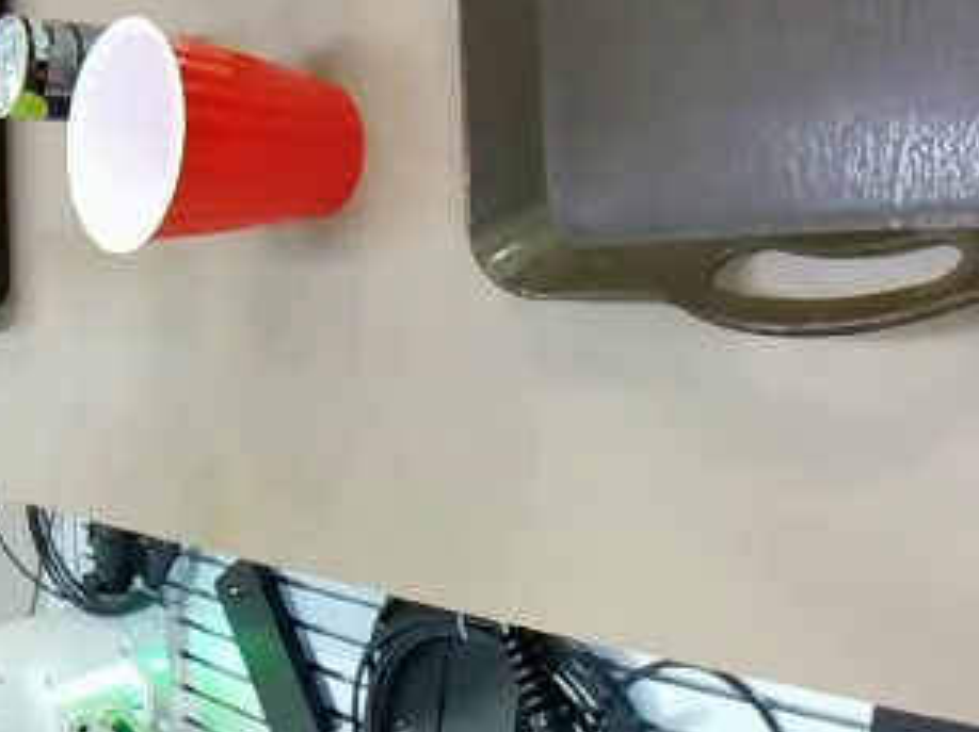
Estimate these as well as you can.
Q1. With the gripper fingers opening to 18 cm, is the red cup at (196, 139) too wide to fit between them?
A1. No.

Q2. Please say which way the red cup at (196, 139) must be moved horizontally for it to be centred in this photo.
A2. Right.

